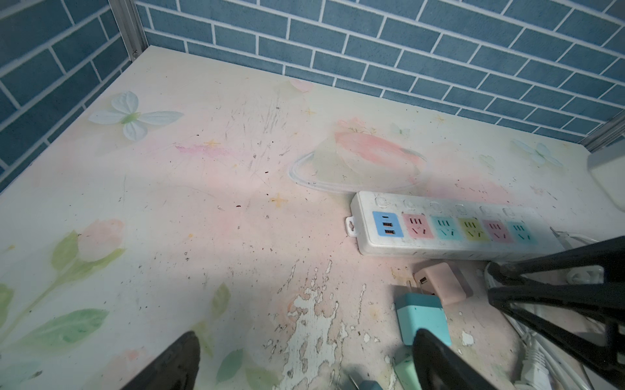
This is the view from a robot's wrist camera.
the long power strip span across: 0.087 m
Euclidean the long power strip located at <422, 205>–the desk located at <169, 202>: 0.329 m
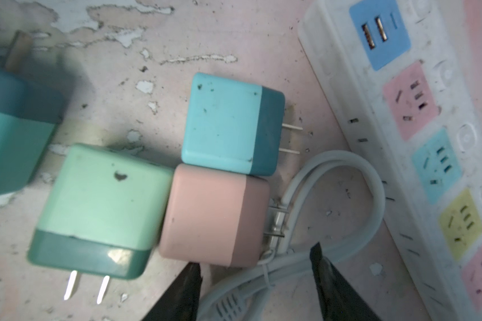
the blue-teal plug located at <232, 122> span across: 0.045 m
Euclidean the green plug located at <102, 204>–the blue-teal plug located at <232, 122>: 0.062 m
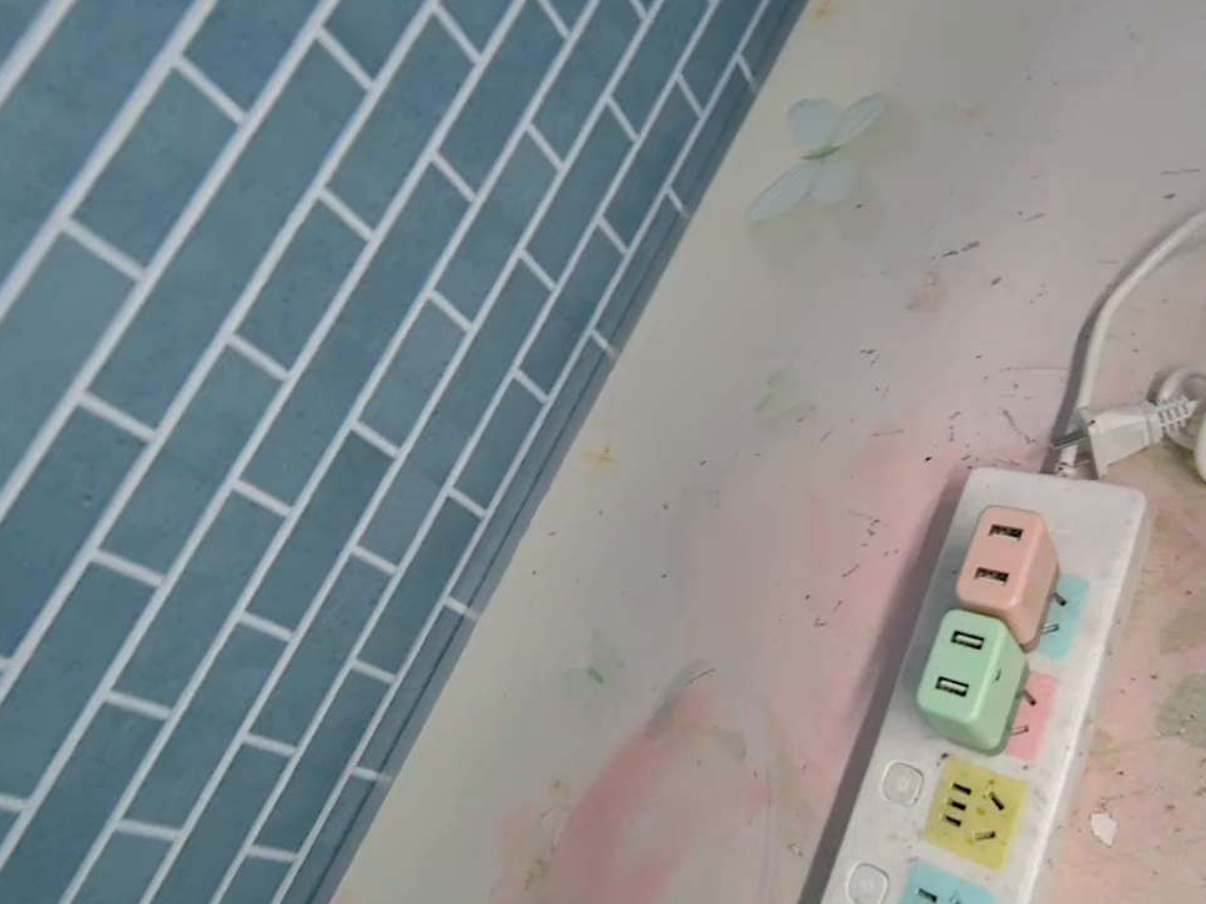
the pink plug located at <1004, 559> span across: 0.038 m
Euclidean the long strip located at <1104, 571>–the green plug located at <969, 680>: 0.084 m
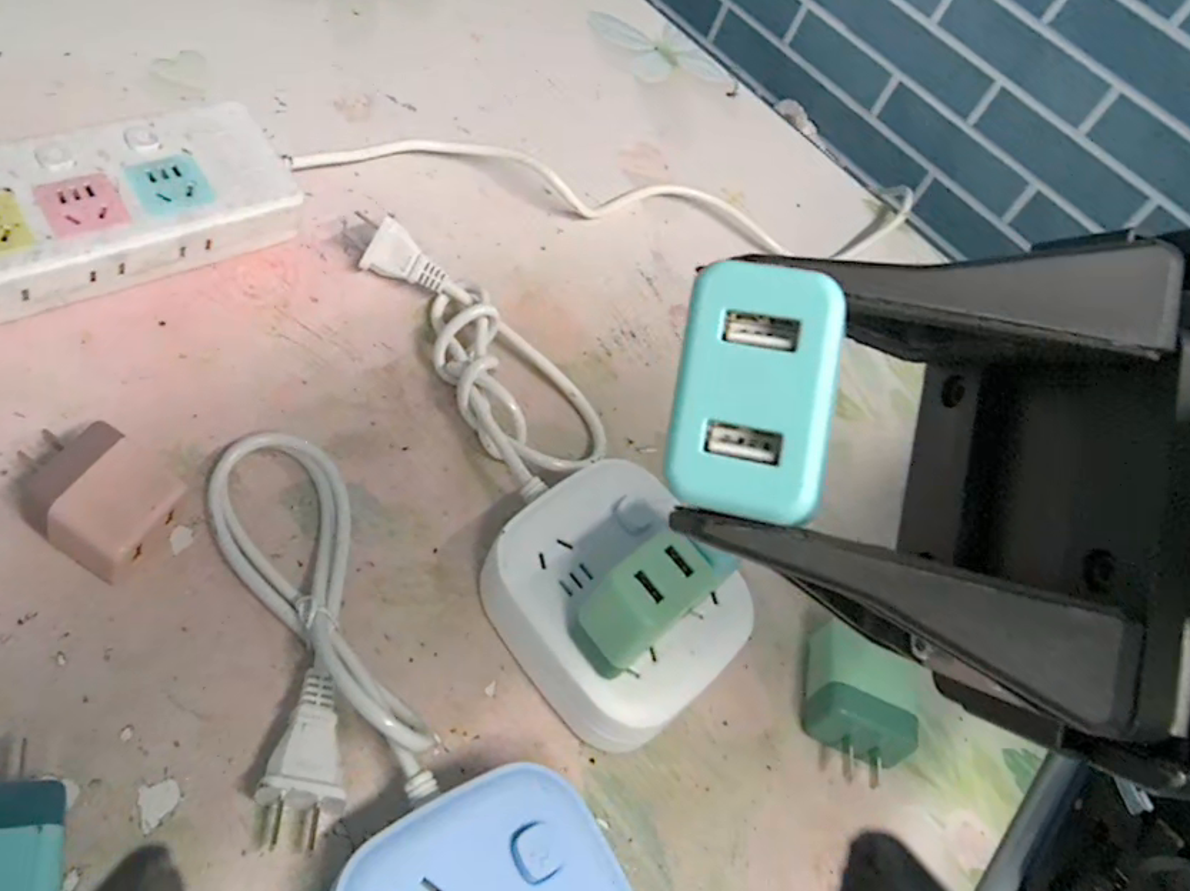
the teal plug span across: 0.027 m
